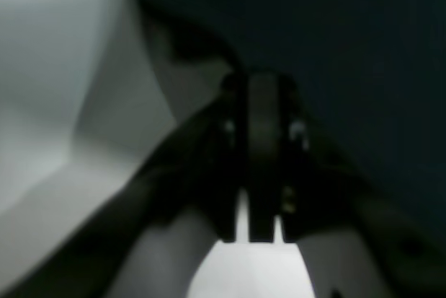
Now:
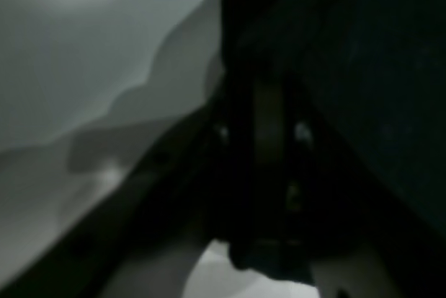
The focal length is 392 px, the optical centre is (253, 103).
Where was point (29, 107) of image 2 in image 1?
out of view
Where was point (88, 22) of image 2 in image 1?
out of view
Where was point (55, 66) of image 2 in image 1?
out of view
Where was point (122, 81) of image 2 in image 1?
out of view
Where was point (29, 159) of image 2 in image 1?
out of view
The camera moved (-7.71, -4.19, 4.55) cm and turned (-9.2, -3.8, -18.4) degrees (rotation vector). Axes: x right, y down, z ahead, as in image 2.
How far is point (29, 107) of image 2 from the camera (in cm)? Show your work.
Match in image 1: out of view, so can't triangulate
Depth: about 10.7 cm
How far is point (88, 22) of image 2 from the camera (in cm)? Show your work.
Match in image 1: out of view, so can't triangulate
Depth: about 10.9 cm
